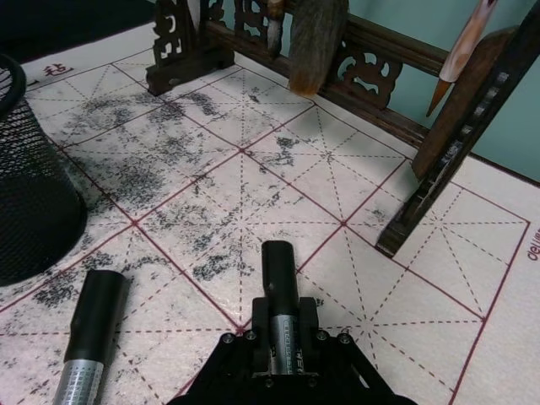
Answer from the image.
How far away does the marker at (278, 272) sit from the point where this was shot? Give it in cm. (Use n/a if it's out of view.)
16.3 cm
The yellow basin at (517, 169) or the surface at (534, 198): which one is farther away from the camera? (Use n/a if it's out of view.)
n/a
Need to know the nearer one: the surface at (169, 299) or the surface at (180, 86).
The surface at (169, 299)
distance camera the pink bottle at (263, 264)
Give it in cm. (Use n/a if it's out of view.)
n/a
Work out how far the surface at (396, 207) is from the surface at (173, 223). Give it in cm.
15.8 cm
